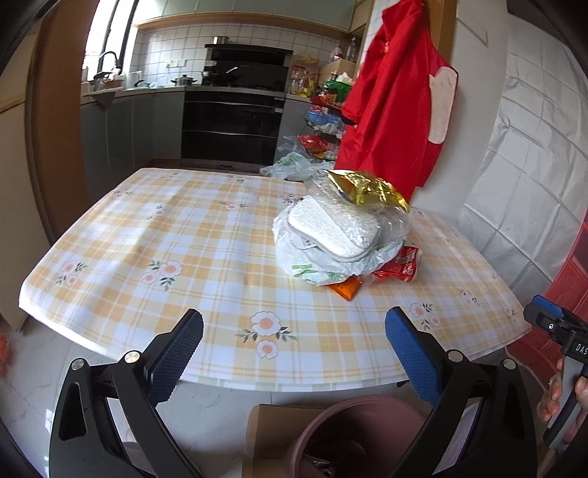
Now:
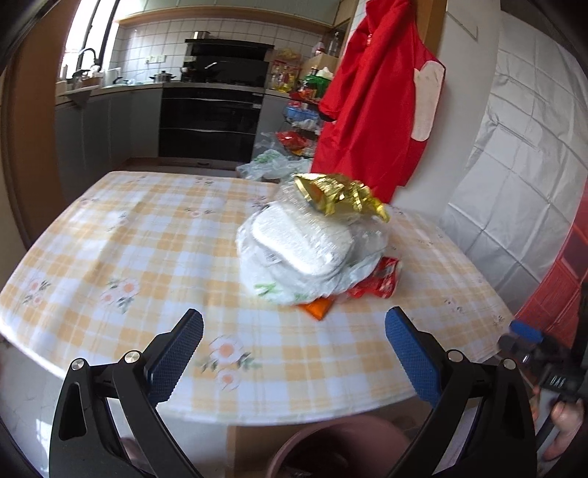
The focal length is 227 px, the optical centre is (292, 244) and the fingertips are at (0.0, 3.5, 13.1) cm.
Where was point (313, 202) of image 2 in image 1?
[345, 194]
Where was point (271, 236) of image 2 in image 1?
[307, 224]
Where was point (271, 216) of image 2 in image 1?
[306, 207]
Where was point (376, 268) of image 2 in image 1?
[399, 254]
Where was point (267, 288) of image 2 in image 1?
[303, 269]
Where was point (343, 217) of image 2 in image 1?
[370, 207]
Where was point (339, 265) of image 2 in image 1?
[368, 248]
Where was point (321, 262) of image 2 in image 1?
[352, 245]
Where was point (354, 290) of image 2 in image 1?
[380, 273]
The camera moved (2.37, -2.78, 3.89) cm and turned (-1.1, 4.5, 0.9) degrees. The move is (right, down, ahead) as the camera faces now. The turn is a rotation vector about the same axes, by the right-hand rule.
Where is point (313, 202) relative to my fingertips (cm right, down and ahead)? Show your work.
Match in image 1: (345, 194)
Lens distortion: too large to triangulate
Depth by eye ≈ 28.2 cm
Right of the camera = (x − centre x) × depth ÷ focal length = (313 − 292) × 28.2 ÷ 227 = 2.6 cm
Down from the camera = (y − centre y) × depth ÷ focal length = (202 − 244) × 28.2 ÷ 227 = -5.2 cm
From the fingertips = (right, down, depth) − fingertips = (2.6, -5.2, 28.2) − (0.0, 3.5, 13.1) = (2.6, -8.7, 15.1) cm
Between the fingers? no
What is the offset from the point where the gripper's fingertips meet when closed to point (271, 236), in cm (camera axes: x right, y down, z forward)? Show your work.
Match in image 1: (307, 224)
Lens distortion: small
Corrected for the turn = (307, 224) rotated by (1.1, -4.5, -0.9) degrees = (289, 220)
Parallax in x = 289 − 271 = 18 px
Pixels from centre = 289 − 292 = -3 px
Depth = (focal length × move right − pixels from centre × move ahead) ÷ parallax = (227 × 2.37 − (-3) × 3.89) ÷ 18 = (537.99 − (-11.67)) ÷ 18 = 549.66 ÷ 18 = 30.5 cm
Right of the camera = (x − centre x) × depth ÷ focal length = (271 − 292) × 30.5 ÷ 227 = -2.8 cm
Down from the camera = (y − centre y) × depth ÷ focal length = (236 − 244) × 30.5 ÷ 227 = -1.1 cm
From the fingertips = (right, down, depth) − fingertips = (-2.8, -1.1, 30.5) − (0.0, 3.5, 13.1) = (-2.8, -4.6, 17.4) cm
Between the fingers? no
